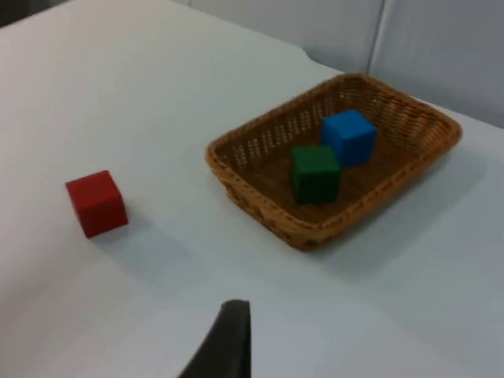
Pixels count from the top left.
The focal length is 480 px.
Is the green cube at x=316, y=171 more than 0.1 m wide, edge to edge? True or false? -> false
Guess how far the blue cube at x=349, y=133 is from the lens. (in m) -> 0.598
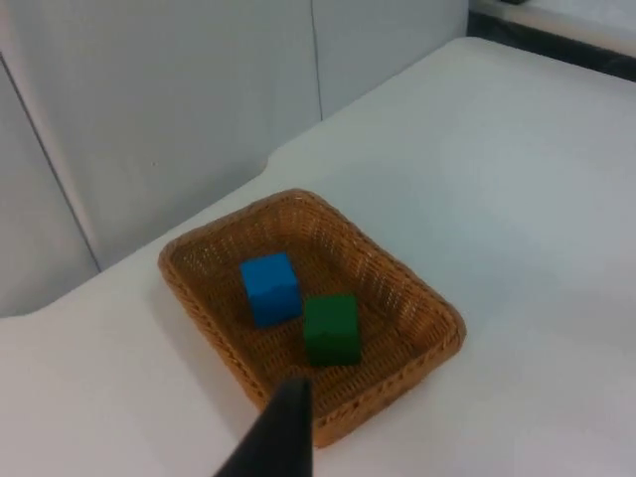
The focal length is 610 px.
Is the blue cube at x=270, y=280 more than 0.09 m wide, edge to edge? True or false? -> false
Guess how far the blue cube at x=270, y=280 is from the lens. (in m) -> 0.604
